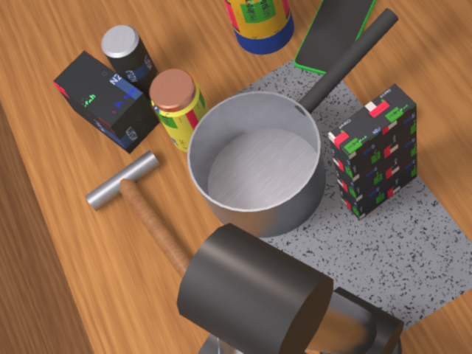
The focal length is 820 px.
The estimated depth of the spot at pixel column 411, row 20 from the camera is 117.8 cm.
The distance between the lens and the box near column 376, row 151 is 93.3 cm.
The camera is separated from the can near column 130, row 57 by 109.7 cm.
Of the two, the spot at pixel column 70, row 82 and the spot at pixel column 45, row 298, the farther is the spot at pixel column 45, row 298.
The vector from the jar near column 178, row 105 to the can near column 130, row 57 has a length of 11.1 cm.
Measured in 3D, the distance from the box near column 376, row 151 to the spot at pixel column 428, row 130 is 19.5 cm.
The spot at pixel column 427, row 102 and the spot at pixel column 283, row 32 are 22.8 cm apart.
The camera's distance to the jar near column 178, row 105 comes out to 104.1 cm.
